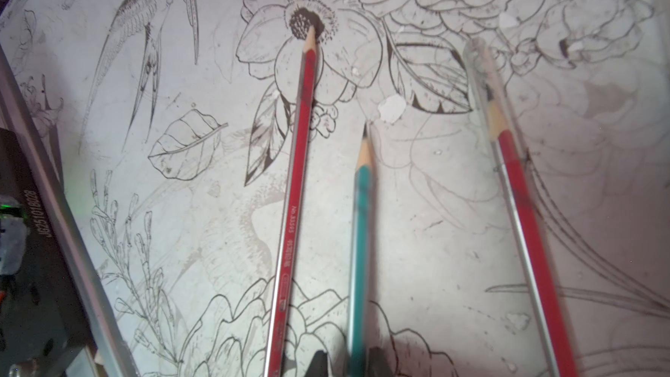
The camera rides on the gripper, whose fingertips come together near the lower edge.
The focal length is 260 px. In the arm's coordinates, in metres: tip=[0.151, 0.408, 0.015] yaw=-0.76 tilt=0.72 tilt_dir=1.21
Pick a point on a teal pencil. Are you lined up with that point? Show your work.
Teal pencil: at (364, 169)
Spot straight below the gripper: (348, 366)
Offset right in the picture ~ 0.007 m
Offset up in the picture ~ 0.071 m
Picture right, in the arm's axes = (cos(yaw), sin(yaw)) = (cos(-0.76), sin(-0.76)) = (0.725, -0.689)
Picture up, in the arm's axes = (-sin(yaw), cos(yaw)) = (0.689, 0.725)
Move = offset right * picture right + offset up * picture up = 0.007 * (0.725, -0.689) + 0.071 * (0.689, 0.725) = (0.054, 0.047) m
Goal = tip + move = (0.151, 0.408) + (0.054, 0.047) = (0.205, 0.455) m
Distance to move = sqrt(0.054**2 + 0.047**2) = 0.072 m
Lined up (within 0.02 m)? 0.072 >= 0.02, so no
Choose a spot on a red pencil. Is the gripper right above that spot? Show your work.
Red pencil: at (297, 165)
Spot straight below the gripper: (348, 366)
Offset right in the picture ~ -0.024 m
Offset up in the picture ~ 0.076 m
Picture right, in the arm's axes = (cos(yaw), sin(yaw)) = (cos(-0.76), sin(-0.76)) = (0.725, -0.689)
Picture up, in the arm's axes = (-sin(yaw), cos(yaw)) = (0.689, 0.725)
Move = offset right * picture right + offset up * picture up = -0.024 * (0.725, -0.689) + 0.076 * (0.689, 0.725) = (0.035, 0.072) m
Goal = tip + move = (0.151, 0.408) + (0.035, 0.072) = (0.186, 0.480) m
Distance to move = sqrt(0.035**2 + 0.072**2) = 0.080 m
Lined up (within 0.02 m)? 0.080 >= 0.02, so no
